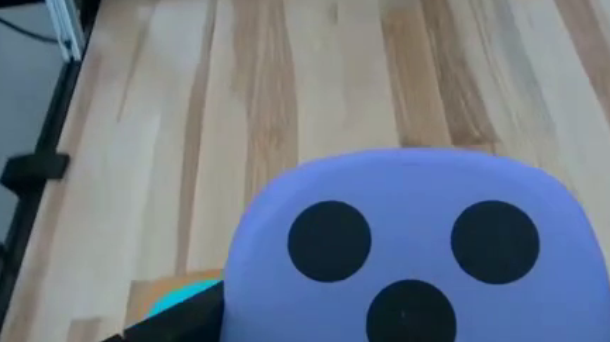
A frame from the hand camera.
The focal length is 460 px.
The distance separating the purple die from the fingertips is 1.1 in.
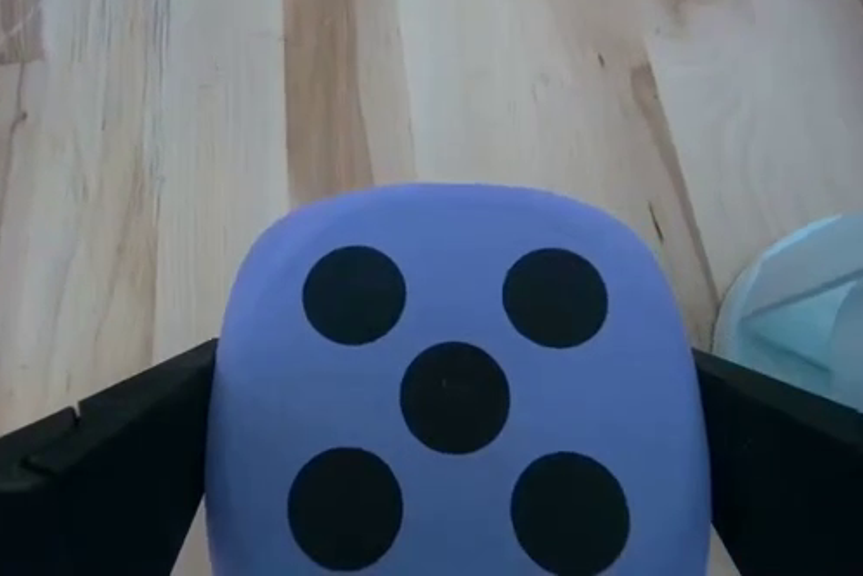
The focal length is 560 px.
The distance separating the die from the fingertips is 1.2 in.
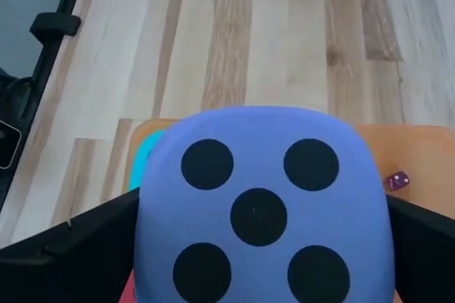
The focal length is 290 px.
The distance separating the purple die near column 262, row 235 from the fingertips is 1.2 in.
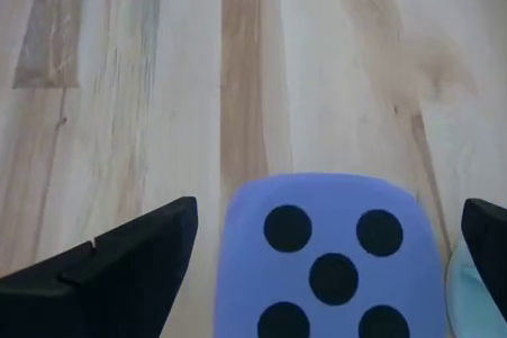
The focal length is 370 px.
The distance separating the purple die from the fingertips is 1.2 in.
